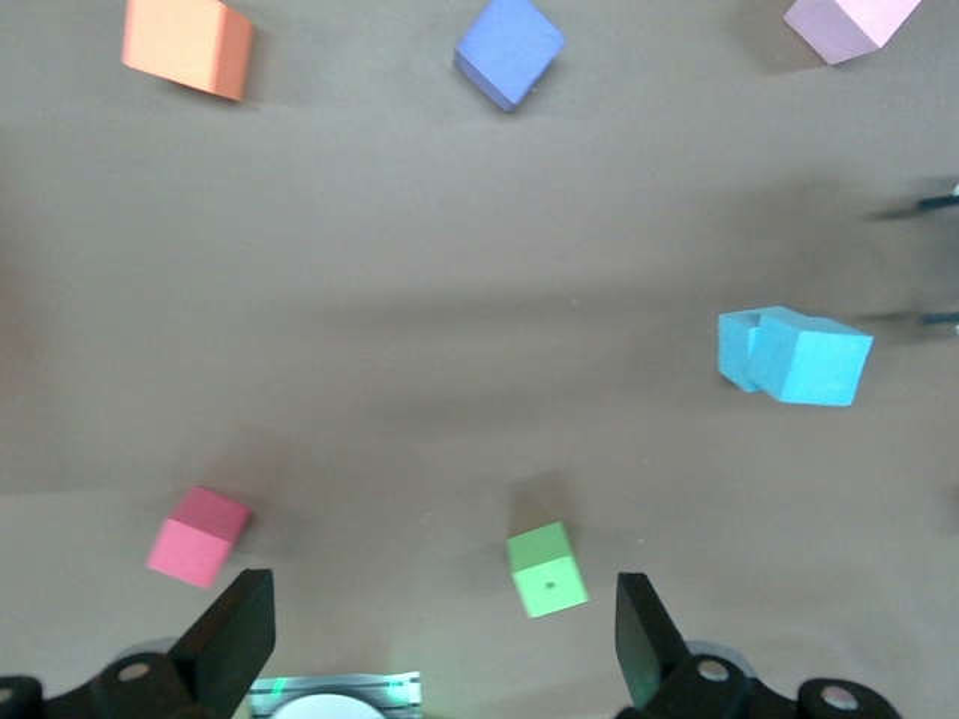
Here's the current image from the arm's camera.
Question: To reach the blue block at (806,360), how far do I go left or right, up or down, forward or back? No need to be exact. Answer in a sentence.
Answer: Relative to the gripper's fingertips, the blue block at (806,360) is positioned 10in to the right, 2in up and 11in forward.

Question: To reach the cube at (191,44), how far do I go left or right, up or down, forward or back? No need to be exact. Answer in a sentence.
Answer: Relative to the gripper's fingertips, the cube at (191,44) is positioned 8in to the left, 10in up and 10in forward.

